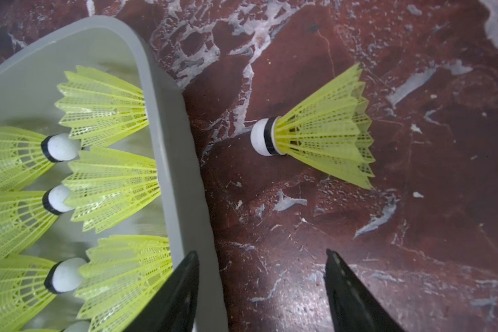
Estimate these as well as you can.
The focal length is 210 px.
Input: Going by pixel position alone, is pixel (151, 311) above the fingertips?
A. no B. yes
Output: A.
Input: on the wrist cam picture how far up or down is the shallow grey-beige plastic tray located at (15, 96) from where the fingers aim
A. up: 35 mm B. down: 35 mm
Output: A.
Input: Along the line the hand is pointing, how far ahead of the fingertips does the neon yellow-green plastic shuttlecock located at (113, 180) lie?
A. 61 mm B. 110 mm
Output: A.
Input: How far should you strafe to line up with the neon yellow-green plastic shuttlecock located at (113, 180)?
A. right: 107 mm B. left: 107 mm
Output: B.
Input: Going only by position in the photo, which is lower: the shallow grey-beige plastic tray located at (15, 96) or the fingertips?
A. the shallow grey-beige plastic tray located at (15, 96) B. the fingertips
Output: B.
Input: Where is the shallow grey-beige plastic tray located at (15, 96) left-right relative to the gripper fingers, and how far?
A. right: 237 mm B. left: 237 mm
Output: B.
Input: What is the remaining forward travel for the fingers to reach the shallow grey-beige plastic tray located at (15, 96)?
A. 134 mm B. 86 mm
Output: A.
